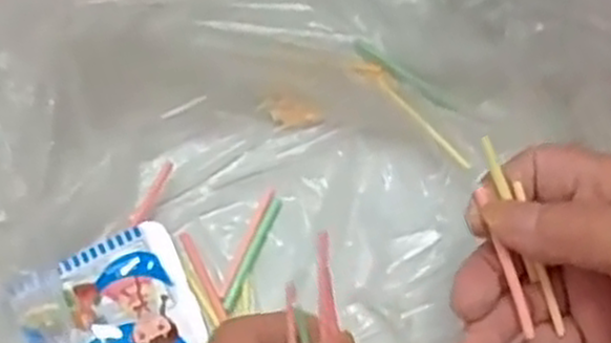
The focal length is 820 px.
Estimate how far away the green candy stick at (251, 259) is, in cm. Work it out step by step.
Edges: (275, 196), (224, 308)
Physical span ≈ 5.8 cm
Span in the image = √((275 − 224)² + (308 − 196)²) = 123 px
Depth = focal length × physical span / span in the image = 820 × 5.8 / 123 = 38.7 cm
